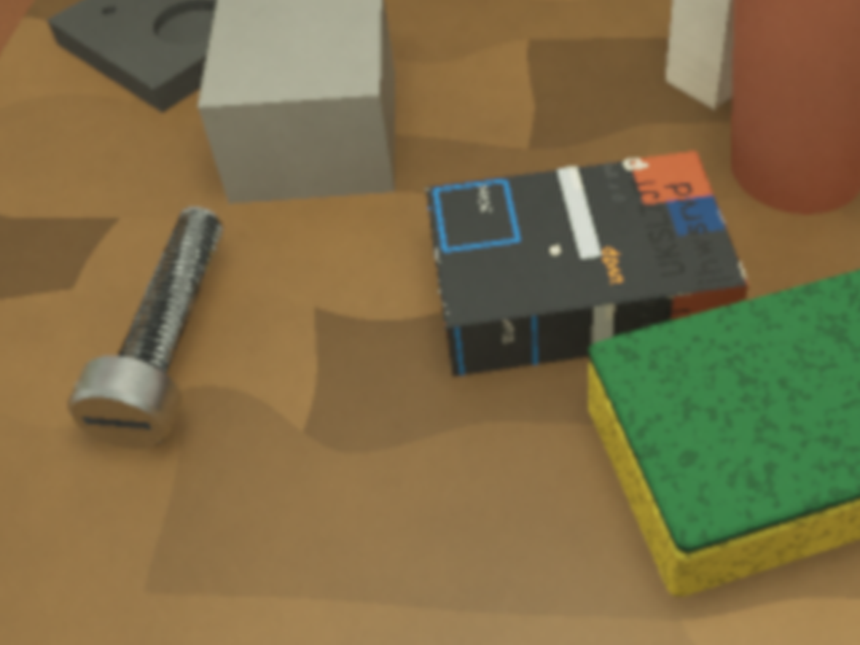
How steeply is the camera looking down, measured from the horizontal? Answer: about 51°
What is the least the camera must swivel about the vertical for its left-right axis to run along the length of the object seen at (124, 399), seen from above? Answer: about 80°
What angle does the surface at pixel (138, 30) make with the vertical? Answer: about 89°
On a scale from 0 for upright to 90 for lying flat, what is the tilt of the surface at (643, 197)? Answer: about 90°
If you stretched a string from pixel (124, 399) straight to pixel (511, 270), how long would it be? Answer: about 12.0 centimetres
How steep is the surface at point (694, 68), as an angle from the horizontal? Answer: about 90°
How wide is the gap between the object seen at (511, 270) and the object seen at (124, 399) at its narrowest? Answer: about 7.0 centimetres
